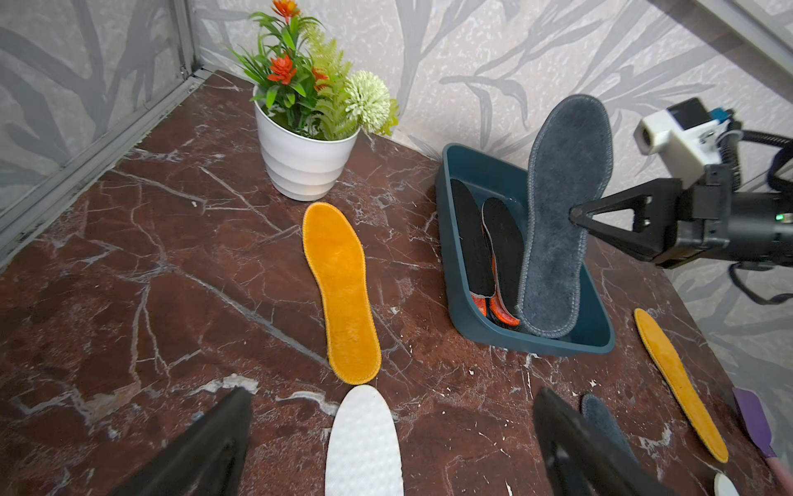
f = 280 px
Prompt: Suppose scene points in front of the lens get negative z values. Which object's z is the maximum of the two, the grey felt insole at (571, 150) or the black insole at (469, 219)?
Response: the grey felt insole

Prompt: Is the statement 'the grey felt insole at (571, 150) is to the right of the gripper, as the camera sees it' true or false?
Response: true

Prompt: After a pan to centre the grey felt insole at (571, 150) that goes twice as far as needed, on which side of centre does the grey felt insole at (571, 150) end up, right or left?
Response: left

